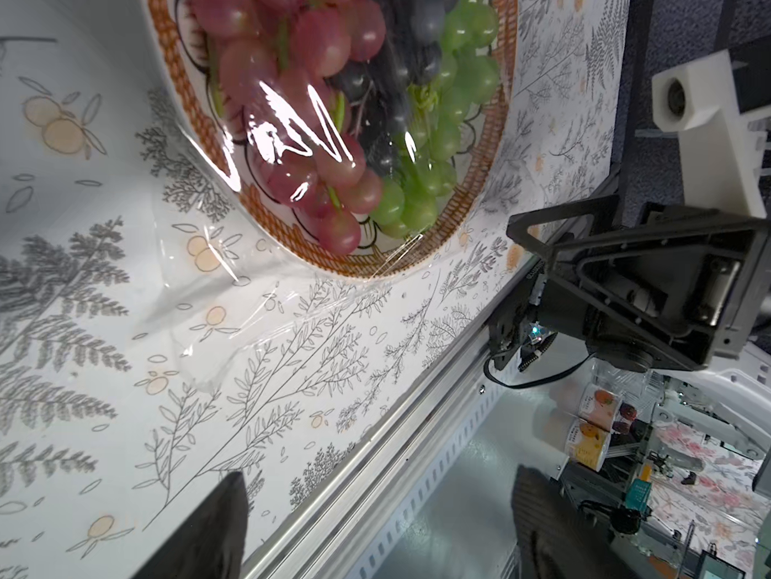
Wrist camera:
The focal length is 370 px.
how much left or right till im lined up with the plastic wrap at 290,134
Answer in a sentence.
That's 29 mm left.
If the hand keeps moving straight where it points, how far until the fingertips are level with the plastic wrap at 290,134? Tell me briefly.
About 69 mm along the axis.
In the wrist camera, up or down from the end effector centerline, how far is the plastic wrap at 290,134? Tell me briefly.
About 71 mm up.
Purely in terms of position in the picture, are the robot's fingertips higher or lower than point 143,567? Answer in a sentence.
The robot's fingertips are higher in the picture.
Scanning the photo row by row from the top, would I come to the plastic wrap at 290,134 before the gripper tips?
Yes.
